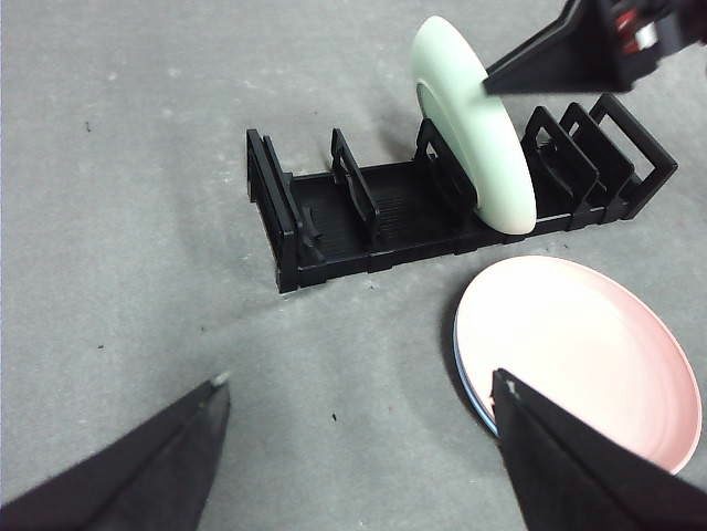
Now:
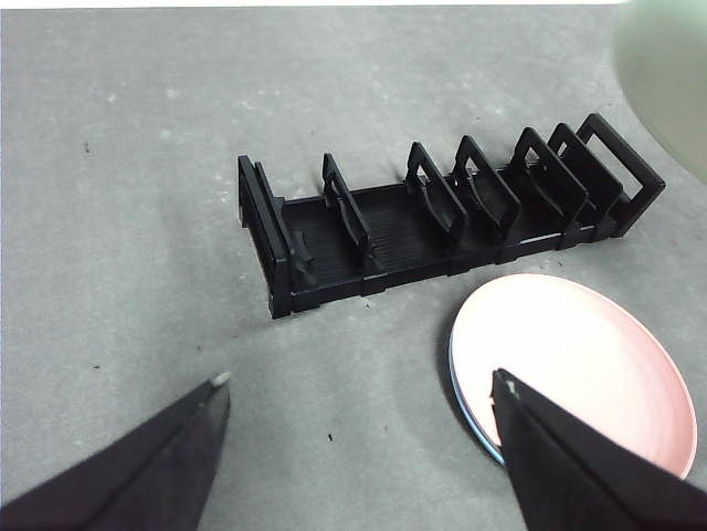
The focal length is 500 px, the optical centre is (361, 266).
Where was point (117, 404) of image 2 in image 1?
[121, 383]
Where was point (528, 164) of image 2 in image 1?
[539, 144]
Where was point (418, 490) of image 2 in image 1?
[421, 470]
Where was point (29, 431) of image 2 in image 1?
[33, 410]
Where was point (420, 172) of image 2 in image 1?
[429, 150]
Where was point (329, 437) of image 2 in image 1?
[333, 417]
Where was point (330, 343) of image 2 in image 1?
[334, 324]
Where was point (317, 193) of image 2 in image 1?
[325, 169]
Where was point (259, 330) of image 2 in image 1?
[262, 310]
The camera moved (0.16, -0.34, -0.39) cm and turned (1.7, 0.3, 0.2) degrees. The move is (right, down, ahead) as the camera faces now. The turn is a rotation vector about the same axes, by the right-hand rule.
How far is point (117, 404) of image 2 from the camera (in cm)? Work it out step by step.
Same point in image 1: (121, 383)
Lens distortion: small
Corrected for the turn = (121, 383) rotated by (-1.7, -0.3, -0.2) degrees = (116, 400)
Parallax in y = 400 - 404 = -4 px, too small to triangulate
Estimated depth: about 36.1 cm
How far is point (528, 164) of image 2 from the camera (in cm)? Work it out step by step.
Same point in image 1: (539, 144)
Lens distortion: small
Corrected for the turn = (539, 144) rotated by (-1.7, -0.3, -0.2) degrees = (534, 159)
Parallax in x = 534 - 528 = 6 px, too small to triangulate
Estimated depth: about 55.7 cm
